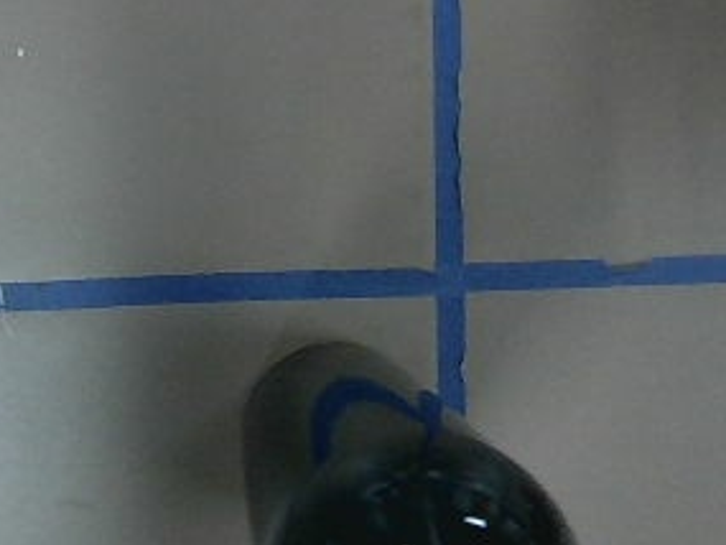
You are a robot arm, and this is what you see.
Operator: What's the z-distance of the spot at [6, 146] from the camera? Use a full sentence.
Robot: Measured from the camera, the spot at [6, 146] is 40.1 centimetres away.
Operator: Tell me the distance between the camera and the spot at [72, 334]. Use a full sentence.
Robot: The distance between the lens and the spot at [72, 334] is 41.0 centimetres.
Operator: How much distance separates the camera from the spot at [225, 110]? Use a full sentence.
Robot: From where the picture was taken, the spot at [225, 110] is about 41.2 centimetres away.
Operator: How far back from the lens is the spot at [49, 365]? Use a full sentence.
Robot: The camera is separated from the spot at [49, 365] by 41.0 centimetres.
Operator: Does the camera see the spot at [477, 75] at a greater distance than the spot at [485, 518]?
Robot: yes
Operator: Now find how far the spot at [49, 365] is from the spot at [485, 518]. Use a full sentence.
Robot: A straight line from the spot at [485, 518] to the spot at [49, 365] would be 20.5 centimetres long.
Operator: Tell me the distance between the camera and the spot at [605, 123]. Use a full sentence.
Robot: The spot at [605, 123] lies at roughly 43.2 centimetres from the camera.
